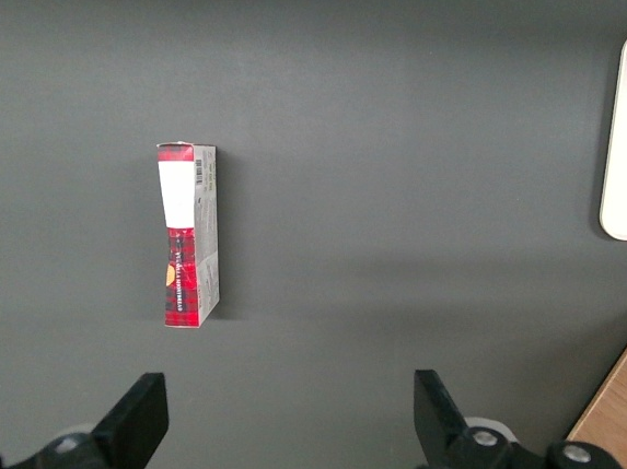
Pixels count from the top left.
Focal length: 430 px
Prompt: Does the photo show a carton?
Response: yes

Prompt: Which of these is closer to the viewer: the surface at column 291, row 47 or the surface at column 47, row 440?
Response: the surface at column 291, row 47

